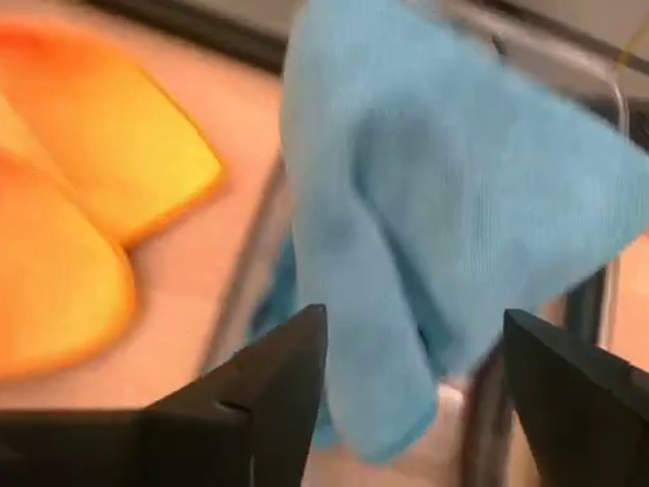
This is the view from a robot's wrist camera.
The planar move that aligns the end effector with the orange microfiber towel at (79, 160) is 6.8 inches left and 0.6 inches up.
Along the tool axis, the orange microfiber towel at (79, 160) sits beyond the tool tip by 5.7 inches.
